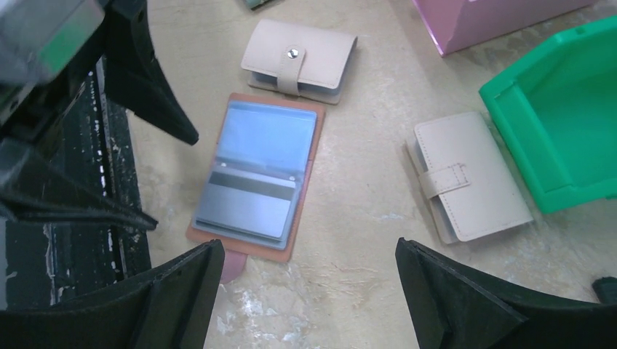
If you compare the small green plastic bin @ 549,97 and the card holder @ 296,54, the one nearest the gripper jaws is the card holder.
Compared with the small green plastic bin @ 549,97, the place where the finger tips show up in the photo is lower.
